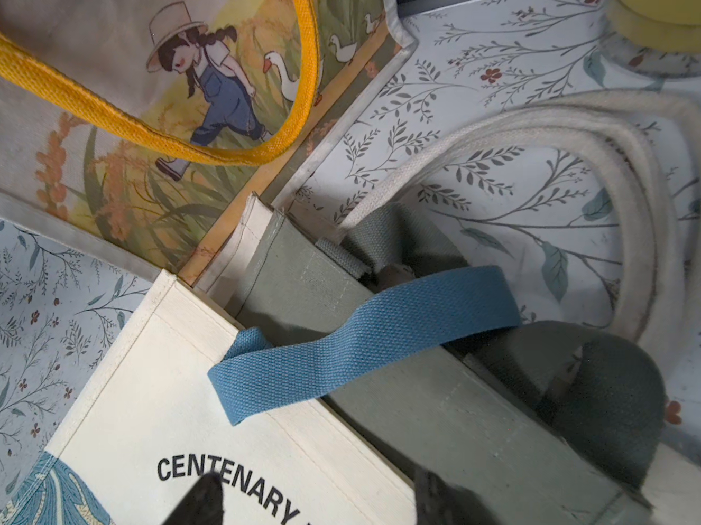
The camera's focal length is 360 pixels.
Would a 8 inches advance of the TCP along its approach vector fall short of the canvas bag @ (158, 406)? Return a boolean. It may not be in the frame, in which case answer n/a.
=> False
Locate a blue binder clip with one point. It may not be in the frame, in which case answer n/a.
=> n/a
